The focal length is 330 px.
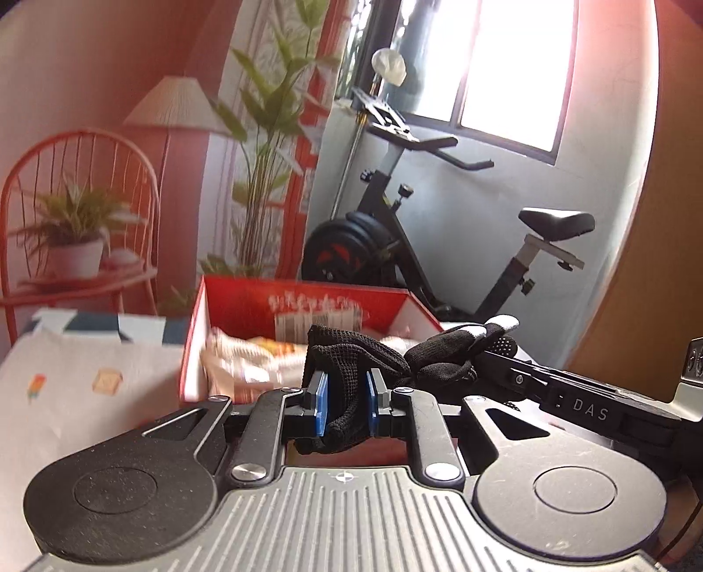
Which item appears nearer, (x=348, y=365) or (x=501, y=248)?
(x=348, y=365)

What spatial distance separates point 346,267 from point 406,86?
104.1 cm

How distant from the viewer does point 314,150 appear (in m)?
0.954

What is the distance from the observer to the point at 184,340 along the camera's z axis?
1.583ft

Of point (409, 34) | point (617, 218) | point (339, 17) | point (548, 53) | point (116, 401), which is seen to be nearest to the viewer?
point (116, 401)

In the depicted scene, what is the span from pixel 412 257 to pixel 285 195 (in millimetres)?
487

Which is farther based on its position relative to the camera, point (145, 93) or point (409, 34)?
point (409, 34)

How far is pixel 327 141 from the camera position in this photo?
1386mm

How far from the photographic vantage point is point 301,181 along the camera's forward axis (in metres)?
0.976

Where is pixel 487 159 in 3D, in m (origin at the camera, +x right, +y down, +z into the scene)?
(0.558, -0.549, 1.133)

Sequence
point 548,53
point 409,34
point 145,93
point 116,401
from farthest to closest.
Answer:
point 409,34 > point 548,53 > point 145,93 > point 116,401

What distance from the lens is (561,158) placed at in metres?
0.944

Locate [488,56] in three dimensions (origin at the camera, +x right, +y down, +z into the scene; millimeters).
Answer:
(679, -1147, 1139)

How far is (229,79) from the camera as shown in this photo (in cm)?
64.2

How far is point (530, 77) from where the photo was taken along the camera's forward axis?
1050 millimetres

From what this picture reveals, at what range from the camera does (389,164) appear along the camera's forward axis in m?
1.125

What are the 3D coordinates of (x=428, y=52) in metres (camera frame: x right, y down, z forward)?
(0.433, -1.295, 1.341)

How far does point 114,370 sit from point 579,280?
53.18 inches

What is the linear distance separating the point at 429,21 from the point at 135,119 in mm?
1630

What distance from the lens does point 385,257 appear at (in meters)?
1.171

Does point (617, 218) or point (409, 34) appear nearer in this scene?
point (617, 218)

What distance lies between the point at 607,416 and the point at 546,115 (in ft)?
4.771

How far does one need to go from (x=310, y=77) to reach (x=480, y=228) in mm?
842
